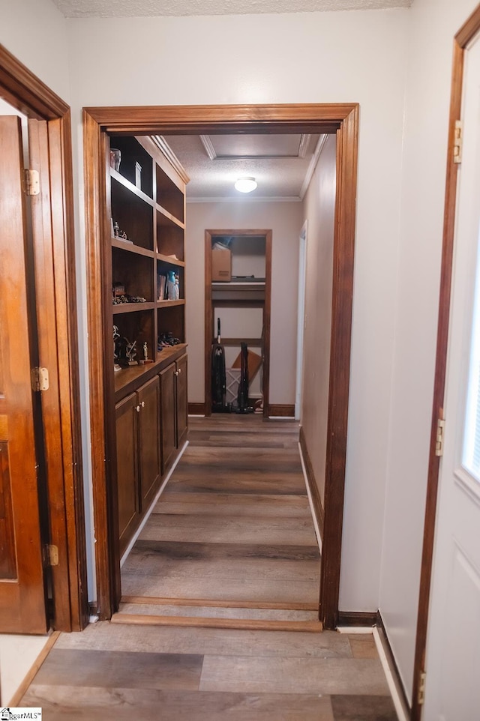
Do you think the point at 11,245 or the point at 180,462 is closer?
the point at 11,245

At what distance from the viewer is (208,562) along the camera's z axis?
240 cm

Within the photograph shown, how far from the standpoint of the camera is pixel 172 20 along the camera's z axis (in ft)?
5.39

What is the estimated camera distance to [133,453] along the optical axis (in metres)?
2.49

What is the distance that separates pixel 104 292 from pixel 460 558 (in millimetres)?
1553

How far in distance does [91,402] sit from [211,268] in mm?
3460

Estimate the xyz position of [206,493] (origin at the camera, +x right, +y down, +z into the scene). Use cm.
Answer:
(-25, 98, 323)

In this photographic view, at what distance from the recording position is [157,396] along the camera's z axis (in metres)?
3.01

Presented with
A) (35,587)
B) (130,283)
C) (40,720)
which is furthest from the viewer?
(130,283)

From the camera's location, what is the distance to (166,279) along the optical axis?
12.4 feet

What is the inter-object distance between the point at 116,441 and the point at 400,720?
60.5 inches

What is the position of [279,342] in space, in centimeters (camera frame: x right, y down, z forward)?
(46, -21, 510)

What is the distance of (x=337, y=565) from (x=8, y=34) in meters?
2.23

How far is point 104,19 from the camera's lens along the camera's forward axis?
1652 mm

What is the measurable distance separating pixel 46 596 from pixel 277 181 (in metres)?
3.74

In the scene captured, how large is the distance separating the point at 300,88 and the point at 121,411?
165 centimetres

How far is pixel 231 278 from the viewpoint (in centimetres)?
530

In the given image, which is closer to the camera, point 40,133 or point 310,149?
point 40,133

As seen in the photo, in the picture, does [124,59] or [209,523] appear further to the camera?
[209,523]

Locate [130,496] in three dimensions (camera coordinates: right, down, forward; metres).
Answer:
(-0.62, 0.77, 2.47)

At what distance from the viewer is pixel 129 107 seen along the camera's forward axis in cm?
169

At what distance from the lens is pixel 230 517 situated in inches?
114

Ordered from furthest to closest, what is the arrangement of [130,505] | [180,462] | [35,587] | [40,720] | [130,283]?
[180,462] → [130,283] → [130,505] → [35,587] → [40,720]
